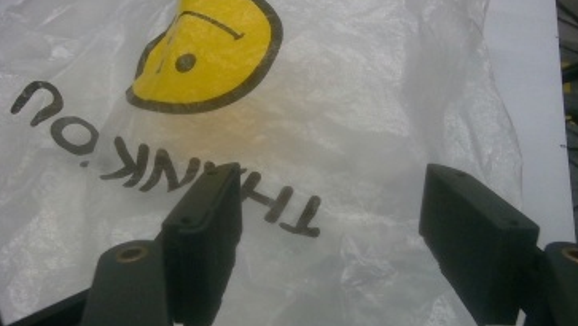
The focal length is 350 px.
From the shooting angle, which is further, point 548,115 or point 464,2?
point 464,2

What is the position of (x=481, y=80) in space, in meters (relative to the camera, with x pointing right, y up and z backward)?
(0.139, 0.060, -0.243)

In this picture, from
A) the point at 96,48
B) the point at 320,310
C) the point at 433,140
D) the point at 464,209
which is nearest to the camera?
the point at 464,209

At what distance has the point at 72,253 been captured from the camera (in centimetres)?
18.1

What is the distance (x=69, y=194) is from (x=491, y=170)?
24.6 cm

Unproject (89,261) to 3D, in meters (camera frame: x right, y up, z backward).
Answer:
(-0.100, -0.050, -0.177)

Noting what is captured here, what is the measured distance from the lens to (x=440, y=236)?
0.288 feet

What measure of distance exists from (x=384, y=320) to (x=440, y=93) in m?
0.15

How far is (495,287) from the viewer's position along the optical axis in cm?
6.8

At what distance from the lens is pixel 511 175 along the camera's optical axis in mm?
195

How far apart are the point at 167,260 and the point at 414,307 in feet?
0.41

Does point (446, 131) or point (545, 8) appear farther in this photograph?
point (545, 8)

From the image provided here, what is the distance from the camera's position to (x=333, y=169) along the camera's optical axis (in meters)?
0.20

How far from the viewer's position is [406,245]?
173 mm

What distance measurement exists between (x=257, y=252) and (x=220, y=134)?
78 millimetres

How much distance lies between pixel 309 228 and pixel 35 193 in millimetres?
161

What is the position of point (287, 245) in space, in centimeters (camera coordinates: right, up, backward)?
(-0.1, -4.2, -17.7)

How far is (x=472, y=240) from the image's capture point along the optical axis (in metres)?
0.07

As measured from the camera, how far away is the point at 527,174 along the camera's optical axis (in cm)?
19.5

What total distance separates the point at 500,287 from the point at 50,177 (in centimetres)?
23.6

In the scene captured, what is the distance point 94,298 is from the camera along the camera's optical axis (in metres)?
0.06

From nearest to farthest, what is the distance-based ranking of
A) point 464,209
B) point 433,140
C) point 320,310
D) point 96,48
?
point 464,209 < point 320,310 < point 433,140 < point 96,48

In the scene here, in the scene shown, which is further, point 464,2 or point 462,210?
point 464,2
